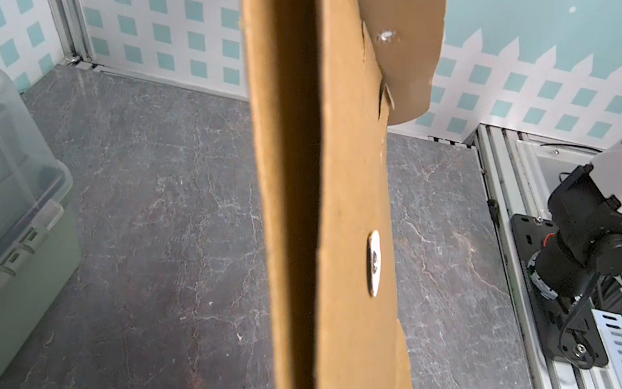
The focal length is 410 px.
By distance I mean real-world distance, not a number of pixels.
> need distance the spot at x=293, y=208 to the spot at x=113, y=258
Approximately 44 centimeters.
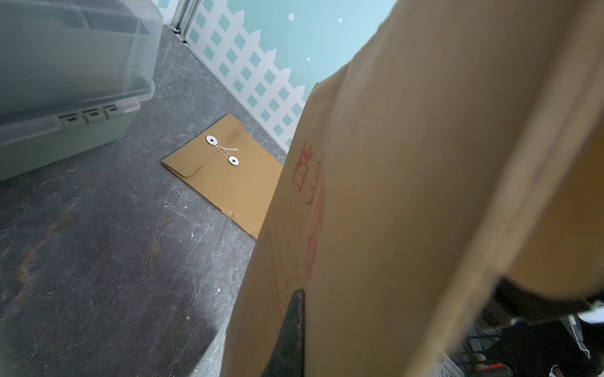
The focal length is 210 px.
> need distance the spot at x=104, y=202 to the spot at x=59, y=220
Approximately 5 centimeters.
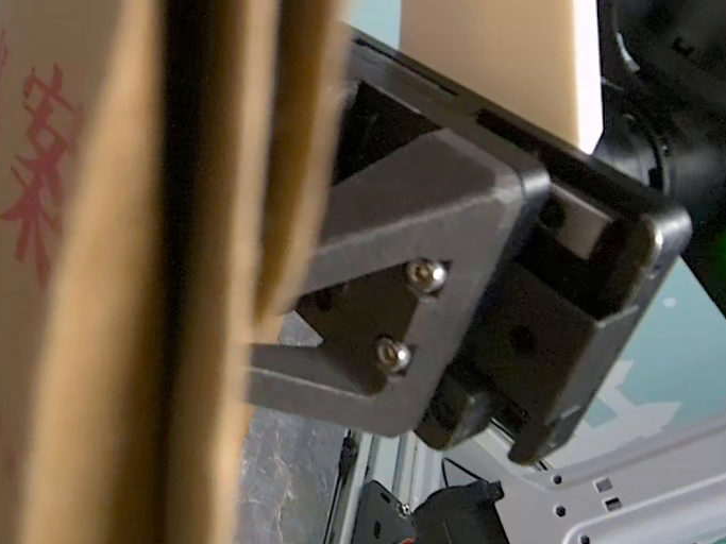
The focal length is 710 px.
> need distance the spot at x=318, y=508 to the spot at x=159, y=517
Approximately 59 centimeters.
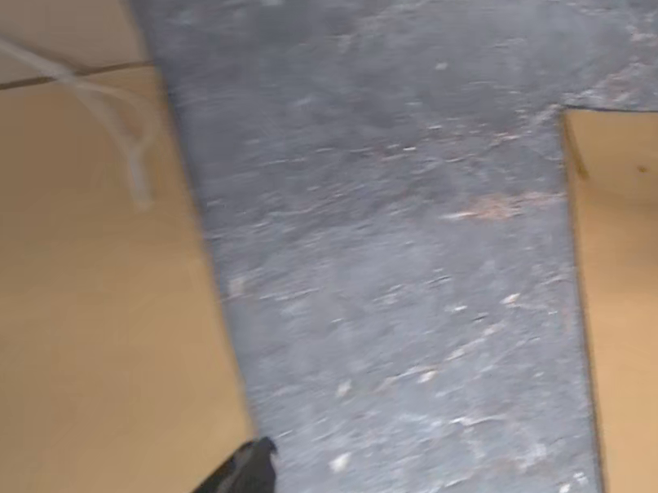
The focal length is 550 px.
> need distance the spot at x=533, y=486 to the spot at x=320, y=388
Approximately 10 centimeters.
